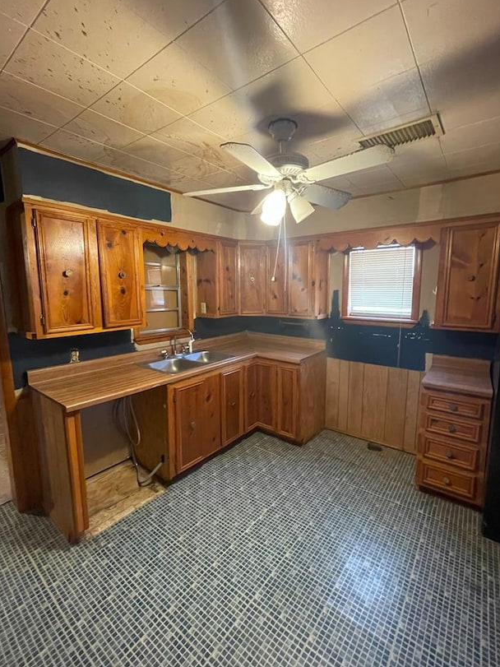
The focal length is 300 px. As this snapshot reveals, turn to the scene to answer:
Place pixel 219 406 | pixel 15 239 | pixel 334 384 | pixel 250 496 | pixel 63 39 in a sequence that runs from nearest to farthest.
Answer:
pixel 63 39 < pixel 15 239 < pixel 250 496 < pixel 219 406 < pixel 334 384

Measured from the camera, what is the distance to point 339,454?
3.07 m

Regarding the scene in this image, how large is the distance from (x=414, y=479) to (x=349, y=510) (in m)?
0.74

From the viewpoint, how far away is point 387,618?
1572 mm

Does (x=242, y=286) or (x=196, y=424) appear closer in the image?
(x=196, y=424)

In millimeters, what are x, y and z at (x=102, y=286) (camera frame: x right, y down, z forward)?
(-1116, -357, 2290)

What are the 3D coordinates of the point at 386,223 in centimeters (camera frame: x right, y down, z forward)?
(131, -107, 292)

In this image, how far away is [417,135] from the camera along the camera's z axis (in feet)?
5.97

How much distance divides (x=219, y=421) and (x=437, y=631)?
77.5 inches

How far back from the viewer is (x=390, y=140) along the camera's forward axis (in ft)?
6.11

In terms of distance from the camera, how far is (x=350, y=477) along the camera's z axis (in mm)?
2705

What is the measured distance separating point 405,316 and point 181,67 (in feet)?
8.89

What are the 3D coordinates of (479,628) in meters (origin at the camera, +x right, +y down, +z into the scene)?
(1.12, 1.44, 1.52)

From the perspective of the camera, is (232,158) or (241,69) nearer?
(241,69)

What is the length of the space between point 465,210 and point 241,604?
3.20 meters

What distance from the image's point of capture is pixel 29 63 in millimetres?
1230

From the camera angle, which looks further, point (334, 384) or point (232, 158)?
point (334, 384)

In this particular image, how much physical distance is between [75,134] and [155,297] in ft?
5.06

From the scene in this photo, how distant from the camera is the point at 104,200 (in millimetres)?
2414

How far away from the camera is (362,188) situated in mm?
2807

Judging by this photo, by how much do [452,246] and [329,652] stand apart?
2.81 metres

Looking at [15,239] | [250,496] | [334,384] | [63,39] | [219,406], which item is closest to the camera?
[63,39]

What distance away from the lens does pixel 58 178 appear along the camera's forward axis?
2.12 metres
